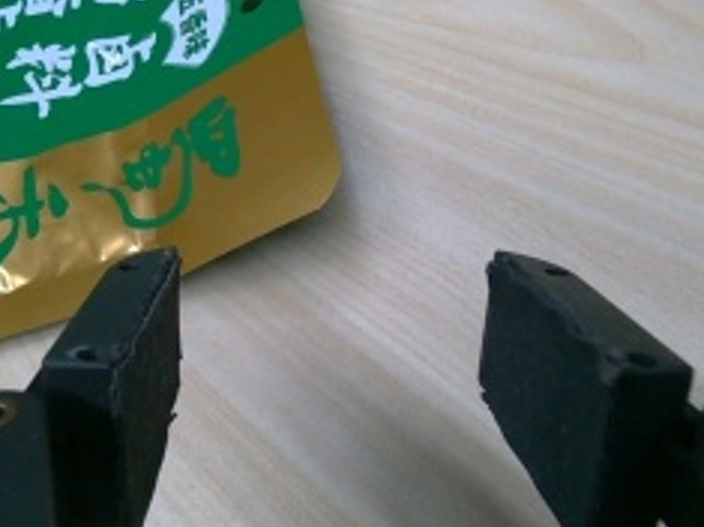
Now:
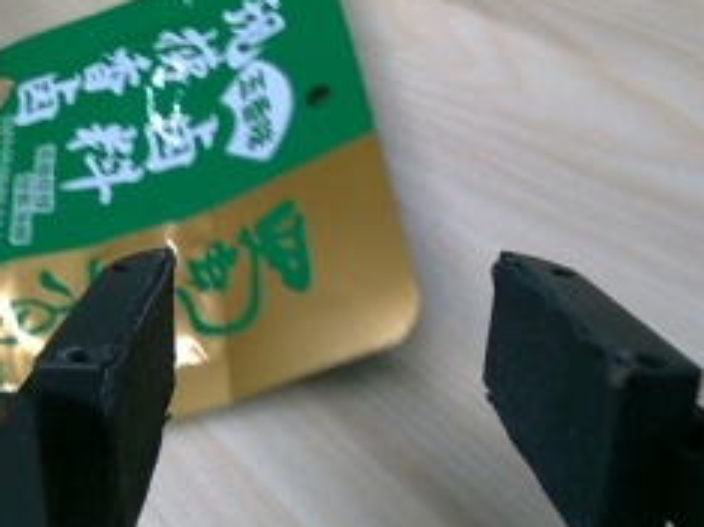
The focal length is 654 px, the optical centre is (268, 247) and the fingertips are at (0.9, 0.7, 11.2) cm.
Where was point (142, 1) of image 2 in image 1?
out of view
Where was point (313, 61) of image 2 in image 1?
out of view
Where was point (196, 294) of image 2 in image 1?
[130, 194]
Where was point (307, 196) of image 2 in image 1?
[238, 92]
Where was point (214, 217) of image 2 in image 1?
[149, 122]
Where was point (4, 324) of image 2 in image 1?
out of view
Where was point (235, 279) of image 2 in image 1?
[167, 176]
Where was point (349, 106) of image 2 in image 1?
[281, 9]
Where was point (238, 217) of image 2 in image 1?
[172, 119]
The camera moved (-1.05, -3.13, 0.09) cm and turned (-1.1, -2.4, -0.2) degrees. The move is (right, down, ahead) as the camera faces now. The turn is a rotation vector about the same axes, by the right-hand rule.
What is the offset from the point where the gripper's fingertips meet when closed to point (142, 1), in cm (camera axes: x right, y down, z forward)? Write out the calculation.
Match in image 1: out of view, so can't triangulate
Depth by eye ~ 24.4 cm
Right of the camera = (x - centre x) * depth / focal length = (142 - 268) * 24.4 / 654 = -4.7 cm
Down from the camera = (y - centre y) * depth / focal length = (1 - 247) * 24.4 / 654 = -9.2 cm
From the fingertips = (right, down, depth) - fingertips = (-4.7, -9.2, 24.4) - (0.9, 0.7, 11.2) = (-5.6, -9.9, 13.2) cm
Is that point where the fingertips would close? no
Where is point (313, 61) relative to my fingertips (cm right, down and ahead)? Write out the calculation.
Match in image 1: out of view, so can't triangulate
Depth by eye ~ 19.6 cm
Right of the camera = (x - centre x) * depth / focal length = (313 - 268) * 19.6 / 654 = 1.3 cm
Down from the camera = (y - centre y) * depth / focal length = (61 - 247) * 19.6 / 654 = -5.6 cm
From the fingertips = (right, down, depth) - fingertips = (1.3, -5.6, 19.6) - (0.9, 0.7, 11.2) = (0.4, -6.3, 8.4) cm
Is that point where the fingertips would close? no
